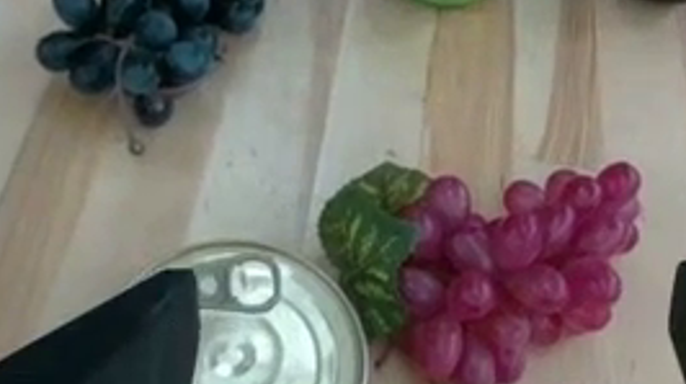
<question>Pixel column 243, row 189 — depth?</question>
<answer>35.7 cm.</answer>
<question>Kindly provide the distance between pixel column 313, row 336 and pixel column 243, row 189.</question>
<answer>9.6 cm.</answer>
<question>camera to pixel column 563, row 341 distance pls</question>
<answer>33.4 cm.</answer>
<question>Is it more than 12 cm from the camera to pixel column 313, row 336?</question>
<answer>Yes.</answer>
<question>What depth does the camera see pixel column 328, row 344 at?</question>
<answer>28.0 cm.</answer>
<question>Between pixel column 248, row 70 and pixel column 21, row 261, which is at greater depth?</question>
<answer>Pixel column 248, row 70.</answer>
<question>Estimate depth: pixel column 168, row 359.</question>
<answer>9.4 cm.</answer>
